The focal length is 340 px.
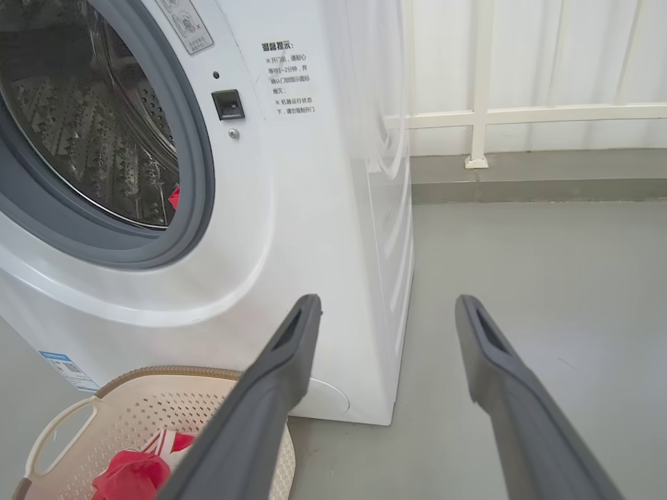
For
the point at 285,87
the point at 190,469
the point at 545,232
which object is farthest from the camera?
the point at 545,232

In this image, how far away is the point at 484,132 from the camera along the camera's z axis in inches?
35.10

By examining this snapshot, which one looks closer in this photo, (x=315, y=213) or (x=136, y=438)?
(x=315, y=213)

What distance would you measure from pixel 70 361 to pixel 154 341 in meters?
0.211

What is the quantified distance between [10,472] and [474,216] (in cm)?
102.9

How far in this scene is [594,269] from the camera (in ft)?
2.038

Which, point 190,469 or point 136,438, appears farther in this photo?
point 136,438

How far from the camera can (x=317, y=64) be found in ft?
0.707

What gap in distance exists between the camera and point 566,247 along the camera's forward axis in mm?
692

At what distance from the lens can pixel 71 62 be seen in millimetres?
545

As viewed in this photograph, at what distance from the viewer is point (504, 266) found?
2.258ft

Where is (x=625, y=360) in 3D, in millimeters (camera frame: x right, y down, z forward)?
(447, 170, 462)

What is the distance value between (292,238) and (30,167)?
0.371 metres

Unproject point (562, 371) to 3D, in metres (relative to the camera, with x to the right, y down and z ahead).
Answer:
(0.348, 0.186, 0.475)

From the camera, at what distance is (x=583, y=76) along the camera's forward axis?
819 millimetres

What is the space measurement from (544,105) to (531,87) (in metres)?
0.062

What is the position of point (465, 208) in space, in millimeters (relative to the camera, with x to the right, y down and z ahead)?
(368, -116, 906)

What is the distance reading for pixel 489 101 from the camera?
2.982 feet

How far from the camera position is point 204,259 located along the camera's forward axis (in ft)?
1.240

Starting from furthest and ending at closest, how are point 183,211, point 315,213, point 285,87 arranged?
1. point 183,211
2. point 315,213
3. point 285,87

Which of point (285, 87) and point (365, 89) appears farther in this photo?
point (365, 89)

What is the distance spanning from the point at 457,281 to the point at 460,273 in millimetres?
29

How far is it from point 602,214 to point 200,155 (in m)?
0.902
